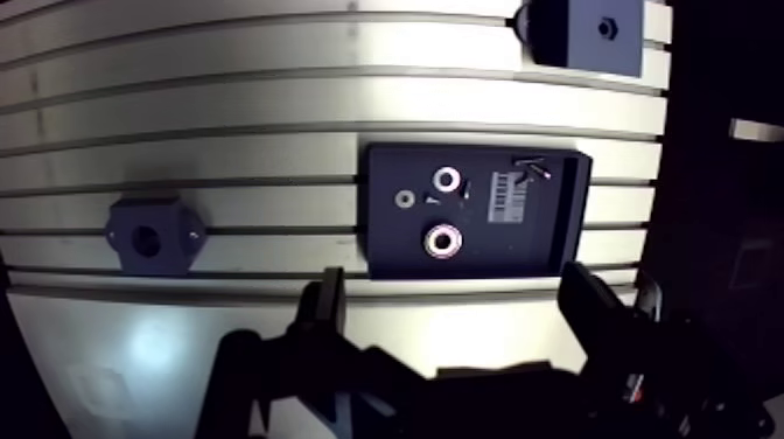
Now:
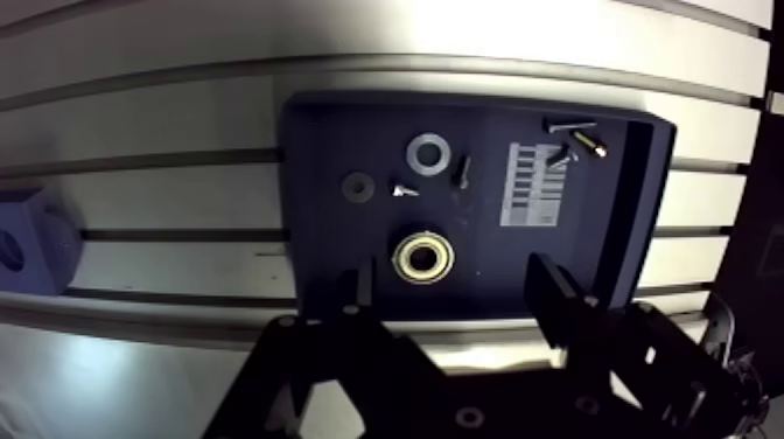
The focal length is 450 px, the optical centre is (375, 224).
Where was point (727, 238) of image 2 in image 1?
[645, 231]
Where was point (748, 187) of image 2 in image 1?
[658, 195]
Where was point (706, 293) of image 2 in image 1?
[635, 270]
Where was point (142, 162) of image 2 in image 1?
[262, 182]
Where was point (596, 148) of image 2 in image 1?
[544, 174]
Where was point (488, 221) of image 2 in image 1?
[480, 219]
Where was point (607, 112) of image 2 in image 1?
[550, 152]
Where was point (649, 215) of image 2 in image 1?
[578, 215]
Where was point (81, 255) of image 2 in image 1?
[202, 246]
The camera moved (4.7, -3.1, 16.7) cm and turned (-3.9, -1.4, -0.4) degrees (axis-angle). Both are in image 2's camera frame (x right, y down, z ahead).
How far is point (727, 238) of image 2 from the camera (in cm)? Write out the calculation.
In image 1: (645, 231)
Lens distortion: too large to triangulate
Estimated depth ~ 26.6 cm
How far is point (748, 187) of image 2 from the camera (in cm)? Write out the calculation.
In image 1: (658, 195)
Lens distortion: too large to triangulate
Estimated depth ~ 26.1 cm
